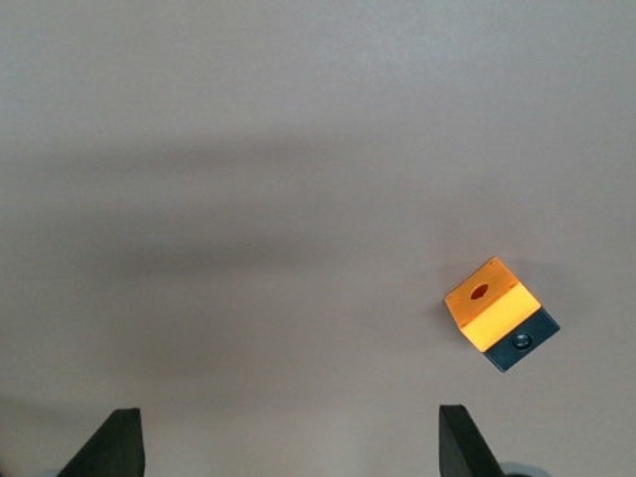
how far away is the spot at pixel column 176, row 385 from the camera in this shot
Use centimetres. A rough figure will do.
~58 cm
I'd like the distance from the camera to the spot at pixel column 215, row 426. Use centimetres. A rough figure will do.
~60 cm
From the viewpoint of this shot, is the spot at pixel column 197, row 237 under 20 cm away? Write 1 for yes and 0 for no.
0
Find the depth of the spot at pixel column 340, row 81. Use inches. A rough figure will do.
~19 in
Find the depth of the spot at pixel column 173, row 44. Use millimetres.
~471 mm
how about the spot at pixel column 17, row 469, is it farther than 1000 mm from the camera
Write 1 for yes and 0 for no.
0
